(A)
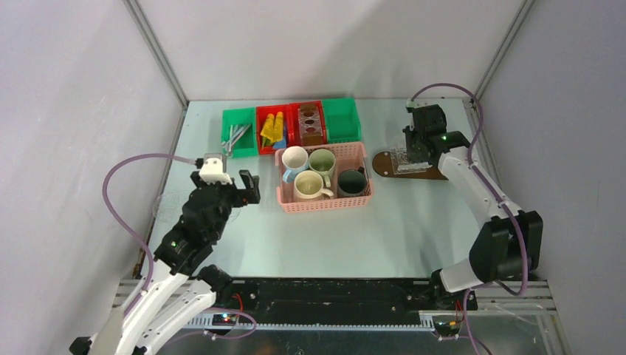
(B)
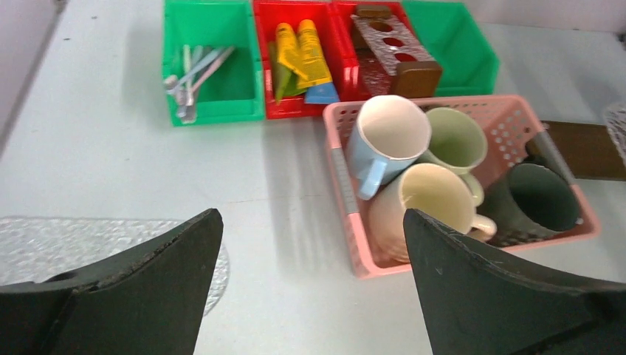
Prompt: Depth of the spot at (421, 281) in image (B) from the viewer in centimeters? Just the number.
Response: 12.6

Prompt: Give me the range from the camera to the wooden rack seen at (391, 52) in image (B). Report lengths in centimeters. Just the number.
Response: 42.7

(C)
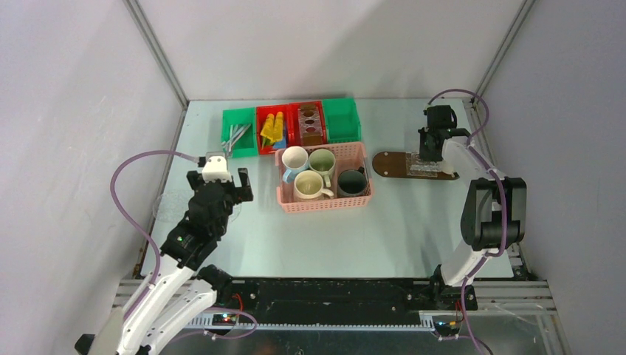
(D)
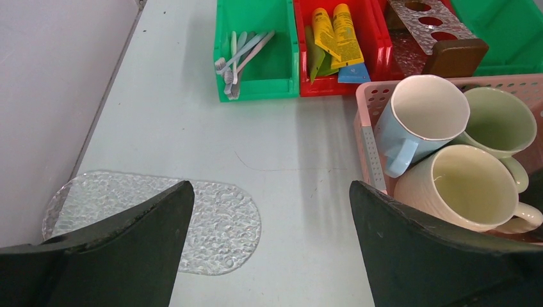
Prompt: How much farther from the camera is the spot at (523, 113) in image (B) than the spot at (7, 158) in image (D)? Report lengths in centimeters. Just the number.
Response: 9.6

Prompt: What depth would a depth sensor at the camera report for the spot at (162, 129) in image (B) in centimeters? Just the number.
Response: 43.6

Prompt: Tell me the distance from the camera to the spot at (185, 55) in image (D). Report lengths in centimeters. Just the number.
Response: 49.6

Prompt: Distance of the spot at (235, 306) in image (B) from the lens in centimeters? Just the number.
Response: 34.7

